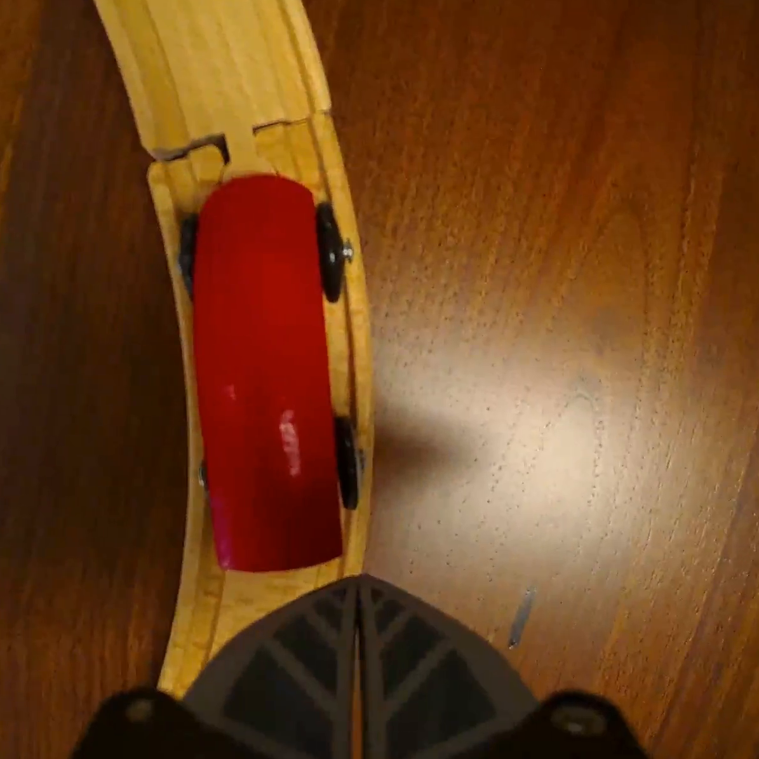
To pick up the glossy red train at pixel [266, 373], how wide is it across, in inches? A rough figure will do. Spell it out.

one inch

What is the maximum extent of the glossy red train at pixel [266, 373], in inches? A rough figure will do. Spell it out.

three inches

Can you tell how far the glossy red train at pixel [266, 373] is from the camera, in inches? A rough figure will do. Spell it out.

four inches

